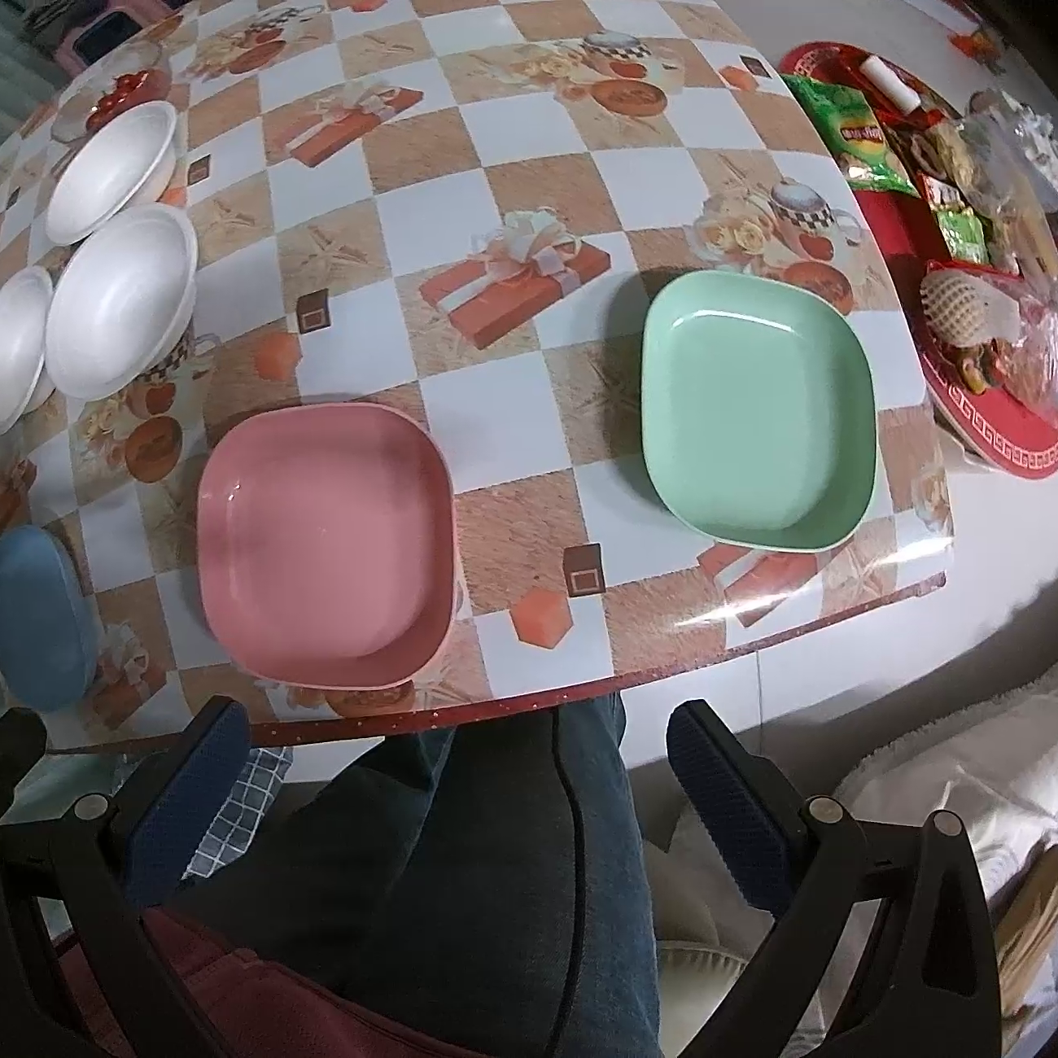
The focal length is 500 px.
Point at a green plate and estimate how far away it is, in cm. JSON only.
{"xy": [757, 419], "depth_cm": 24.7}
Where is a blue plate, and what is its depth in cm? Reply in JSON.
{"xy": [37, 618], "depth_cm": 29.2}
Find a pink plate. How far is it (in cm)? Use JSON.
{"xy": [325, 540], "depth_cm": 27.0}
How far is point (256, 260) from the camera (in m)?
0.26
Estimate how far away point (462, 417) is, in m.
0.26
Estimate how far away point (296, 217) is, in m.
0.25
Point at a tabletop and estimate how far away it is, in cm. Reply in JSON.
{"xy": [532, 203], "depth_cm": 24.3}
